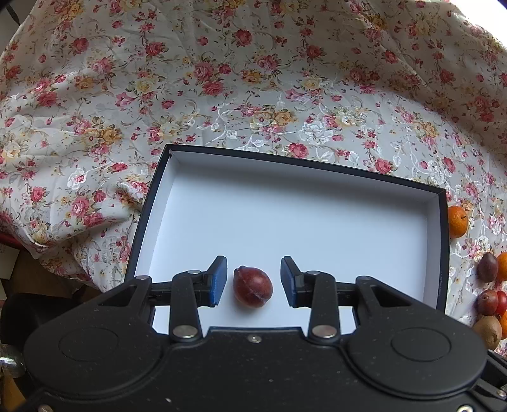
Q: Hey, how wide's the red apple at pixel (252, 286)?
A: 3.7 cm
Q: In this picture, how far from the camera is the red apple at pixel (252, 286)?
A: 20.4 cm
